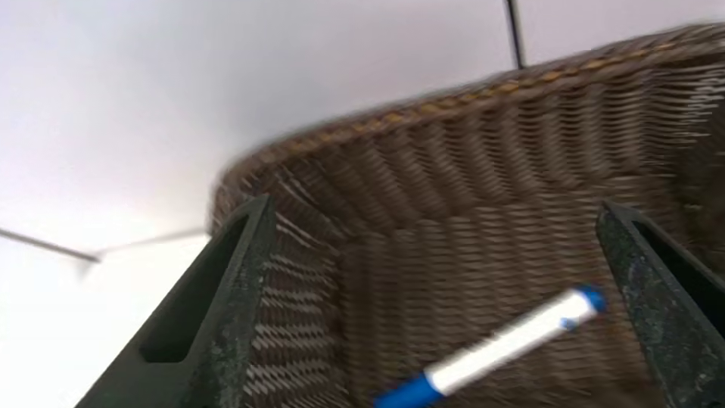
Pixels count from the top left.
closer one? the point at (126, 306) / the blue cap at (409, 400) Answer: The blue cap at (409, 400), it seems.
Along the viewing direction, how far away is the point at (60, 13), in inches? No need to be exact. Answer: 9 inches.
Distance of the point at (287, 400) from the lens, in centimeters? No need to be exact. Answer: Depth: 28 centimeters.
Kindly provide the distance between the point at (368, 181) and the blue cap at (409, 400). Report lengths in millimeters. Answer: Best guess: 141 millimeters.
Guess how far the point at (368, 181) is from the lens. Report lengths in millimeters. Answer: About 311 millimeters from the camera.
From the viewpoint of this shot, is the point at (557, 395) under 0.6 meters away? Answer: yes
